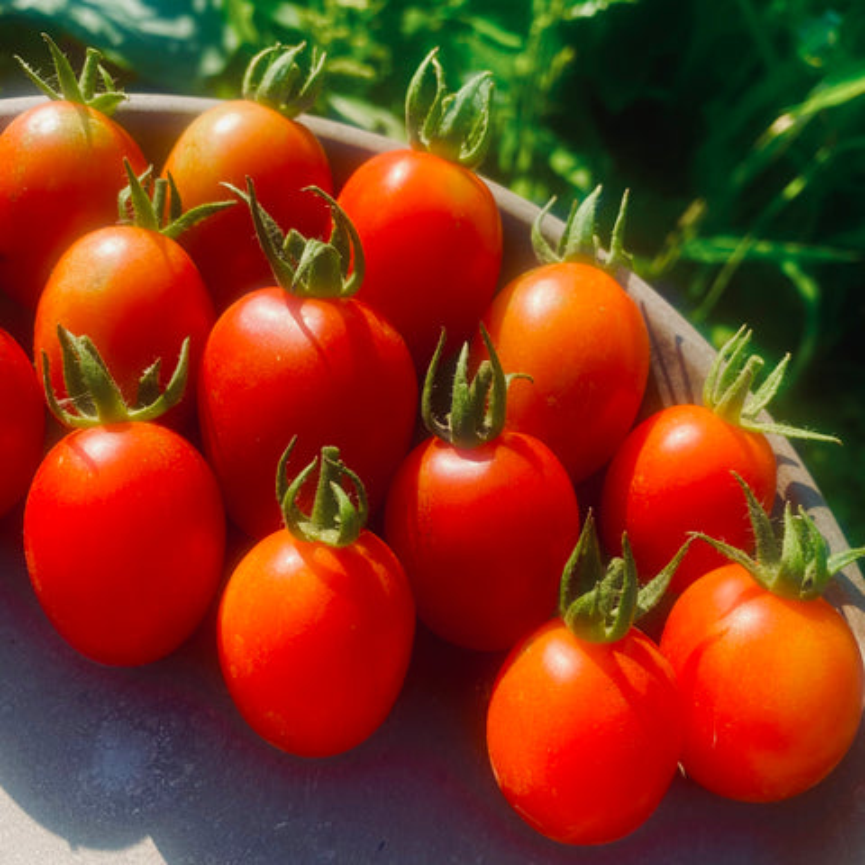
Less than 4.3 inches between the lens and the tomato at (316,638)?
no
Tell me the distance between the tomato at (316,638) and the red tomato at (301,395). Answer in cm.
4.1 centimetres or so.
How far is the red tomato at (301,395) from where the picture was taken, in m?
About 0.276 metres.
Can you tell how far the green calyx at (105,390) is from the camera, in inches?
Approximately 10.6 inches.
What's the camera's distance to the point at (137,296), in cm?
Roughly 28.1 centimetres.
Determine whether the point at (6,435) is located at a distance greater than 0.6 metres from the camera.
no
